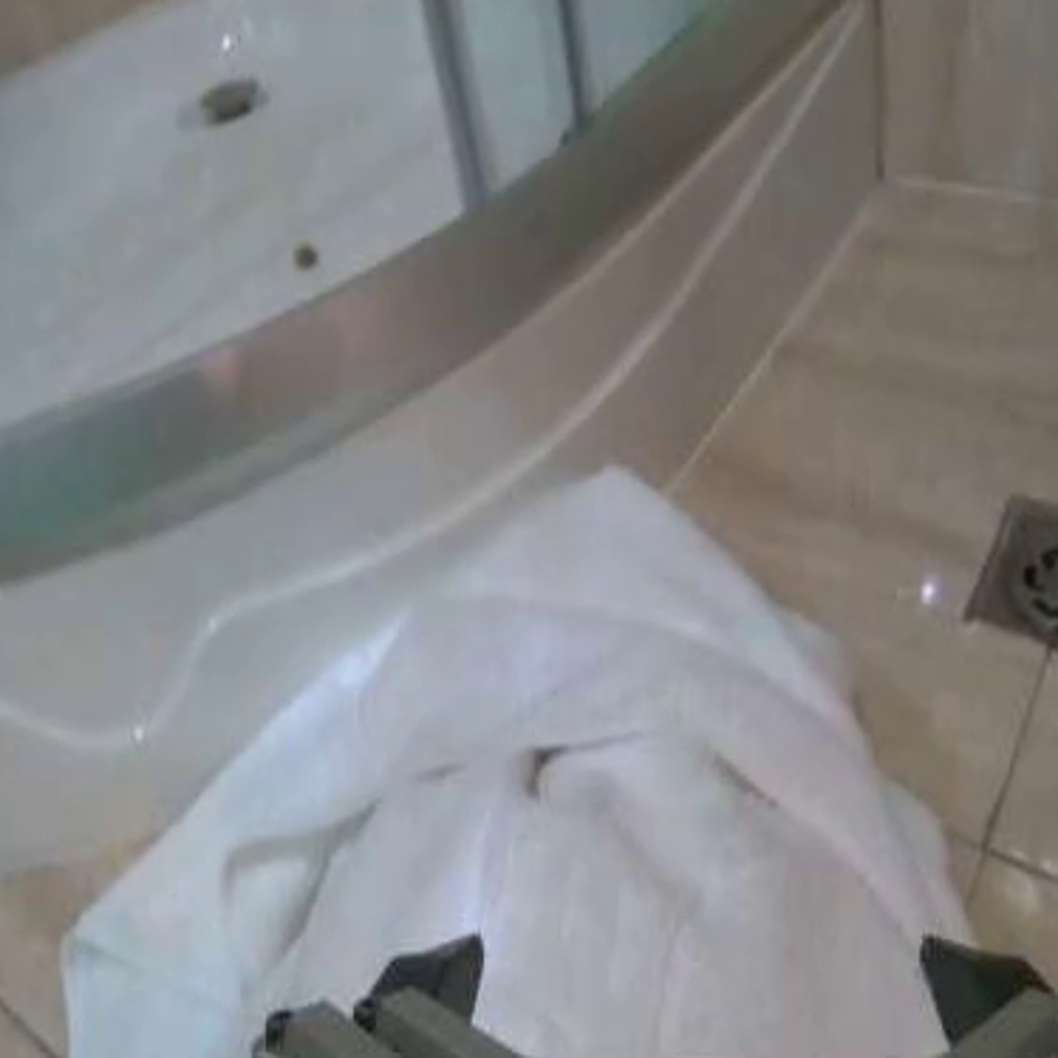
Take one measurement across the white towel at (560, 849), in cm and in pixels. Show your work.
Physical size ≈ 40.6 cm
Opposite edges: (72, 1053), (855, 727)
Apparent size = √((855 − 72)² + (1053 − 727)²) = 848 px
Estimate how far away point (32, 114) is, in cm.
98.9
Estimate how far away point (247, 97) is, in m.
0.98
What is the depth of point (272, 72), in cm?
101.3
